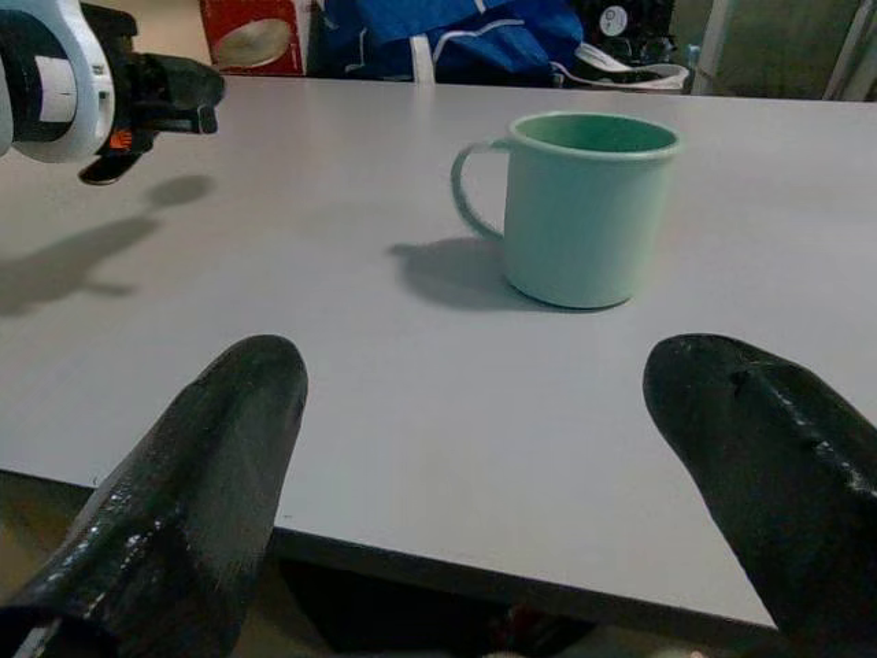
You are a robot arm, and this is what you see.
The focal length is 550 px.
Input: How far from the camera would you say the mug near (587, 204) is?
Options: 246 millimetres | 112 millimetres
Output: 246 millimetres
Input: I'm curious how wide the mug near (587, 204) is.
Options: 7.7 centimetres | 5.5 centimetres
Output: 7.7 centimetres
